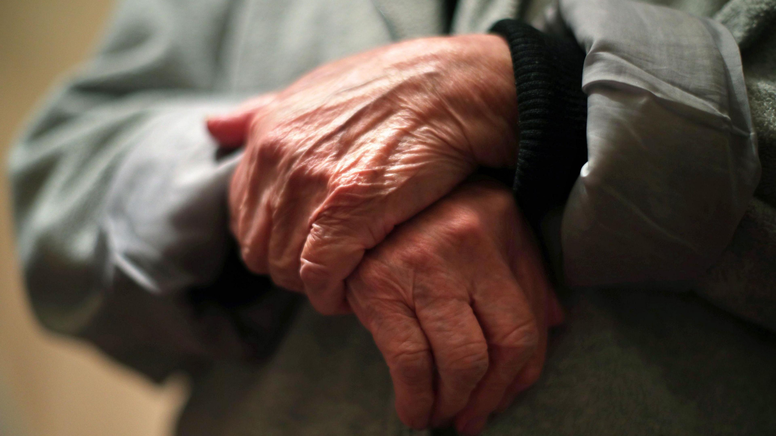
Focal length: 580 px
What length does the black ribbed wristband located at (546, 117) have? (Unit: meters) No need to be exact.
0.08 m
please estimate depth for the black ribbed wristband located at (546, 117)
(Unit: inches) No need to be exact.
9 in
